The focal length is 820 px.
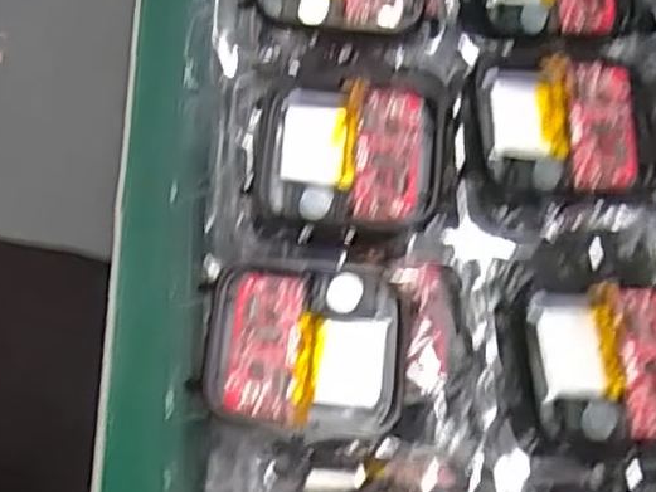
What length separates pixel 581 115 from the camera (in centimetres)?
20.1

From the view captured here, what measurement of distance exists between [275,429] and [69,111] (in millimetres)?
860

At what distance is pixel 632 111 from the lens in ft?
0.660

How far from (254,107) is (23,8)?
93.1 cm

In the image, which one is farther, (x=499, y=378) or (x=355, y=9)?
(x=355, y=9)

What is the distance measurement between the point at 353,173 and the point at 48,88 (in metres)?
0.859

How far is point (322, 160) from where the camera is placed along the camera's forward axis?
0.640ft

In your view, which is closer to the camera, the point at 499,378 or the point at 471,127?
the point at 499,378

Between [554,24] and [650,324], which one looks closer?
[650,324]

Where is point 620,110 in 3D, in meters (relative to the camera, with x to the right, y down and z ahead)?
(0.069, -0.032, 0.201)

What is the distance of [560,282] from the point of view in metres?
0.191

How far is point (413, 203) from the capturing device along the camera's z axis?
0.634 feet

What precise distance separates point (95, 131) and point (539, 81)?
0.823m

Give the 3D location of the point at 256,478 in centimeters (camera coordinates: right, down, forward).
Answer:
(-1.5, 4.9, 17.7)

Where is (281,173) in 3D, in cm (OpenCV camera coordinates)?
(-1.1, -1.7, 19.6)

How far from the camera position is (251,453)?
7.04 inches

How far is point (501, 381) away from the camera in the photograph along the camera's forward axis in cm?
18.4

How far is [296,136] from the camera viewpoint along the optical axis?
19.7 centimetres

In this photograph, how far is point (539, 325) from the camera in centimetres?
18.6

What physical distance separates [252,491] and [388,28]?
114mm

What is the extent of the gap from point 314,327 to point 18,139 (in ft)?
2.866
